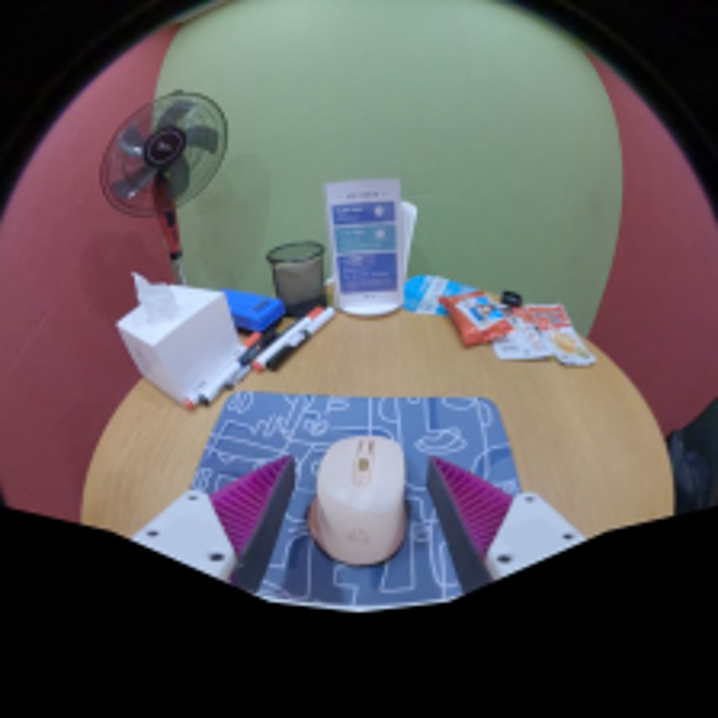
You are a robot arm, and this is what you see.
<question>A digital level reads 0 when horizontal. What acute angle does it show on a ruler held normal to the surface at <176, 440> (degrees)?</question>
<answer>90</answer>
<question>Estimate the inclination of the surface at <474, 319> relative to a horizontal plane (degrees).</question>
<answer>11</answer>
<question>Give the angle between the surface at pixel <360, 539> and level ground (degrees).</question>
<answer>47</answer>
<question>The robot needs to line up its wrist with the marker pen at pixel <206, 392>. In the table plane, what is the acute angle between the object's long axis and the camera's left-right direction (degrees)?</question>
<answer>58</answer>
